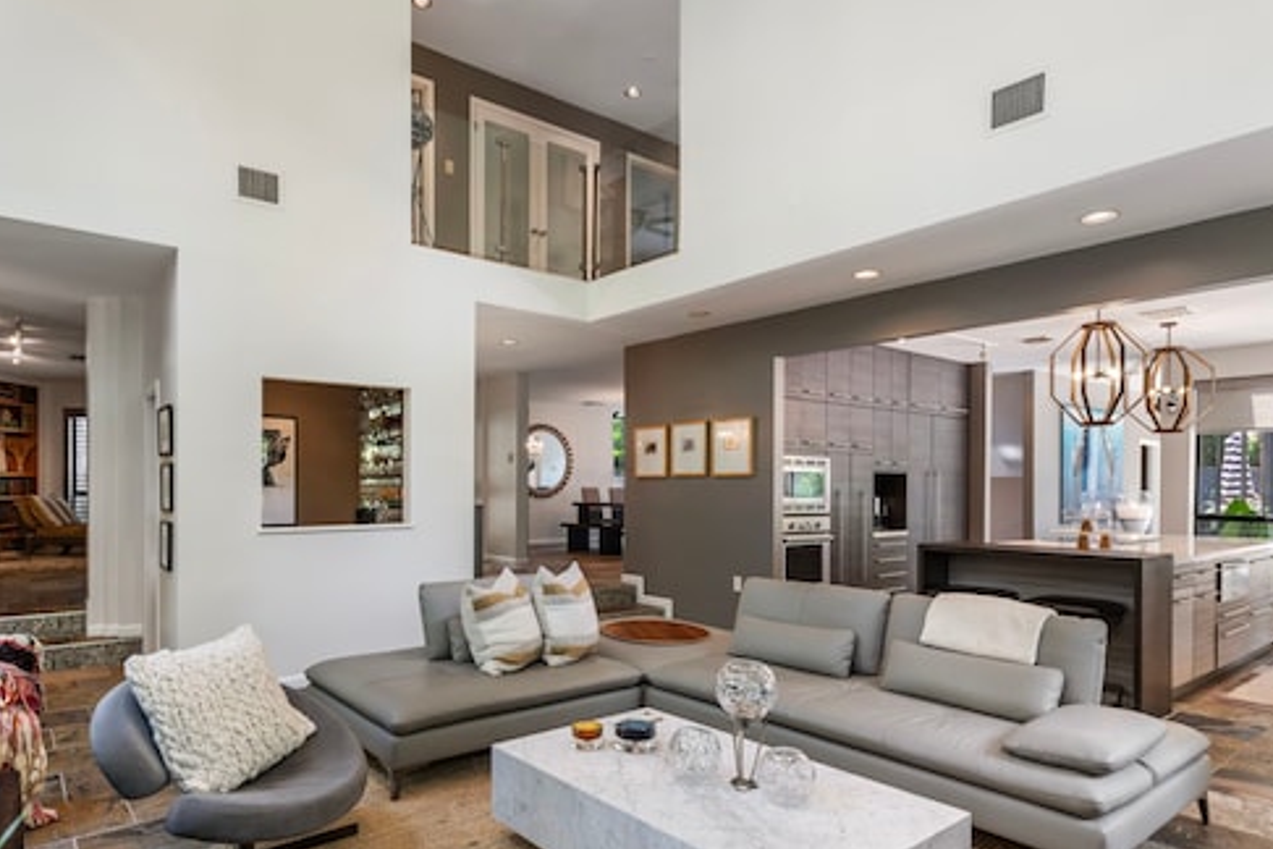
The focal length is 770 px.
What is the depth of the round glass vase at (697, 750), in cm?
269.7
